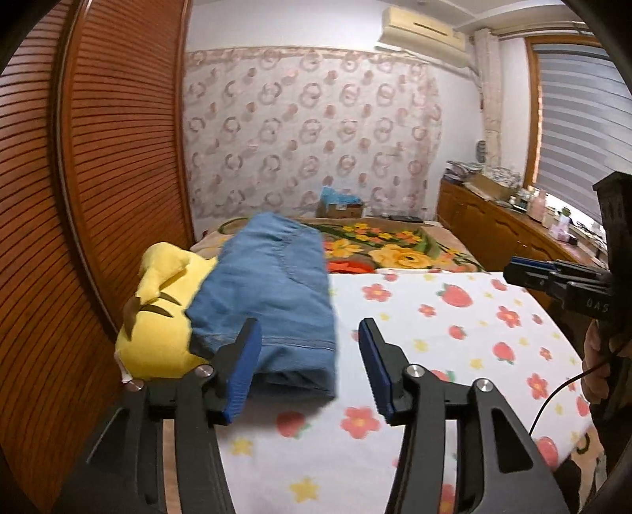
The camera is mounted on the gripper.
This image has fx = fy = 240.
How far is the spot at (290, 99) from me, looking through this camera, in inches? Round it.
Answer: It's about 61 in away.
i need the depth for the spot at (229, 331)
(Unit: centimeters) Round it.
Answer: It's about 20 cm away.
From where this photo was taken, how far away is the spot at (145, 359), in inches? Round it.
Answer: Around 14 in.
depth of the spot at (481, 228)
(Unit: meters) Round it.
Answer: Maybe 1.49 m.
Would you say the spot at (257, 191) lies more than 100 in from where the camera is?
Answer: nope
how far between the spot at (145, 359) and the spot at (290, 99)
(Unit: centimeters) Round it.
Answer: Around 186 cm, point to point.
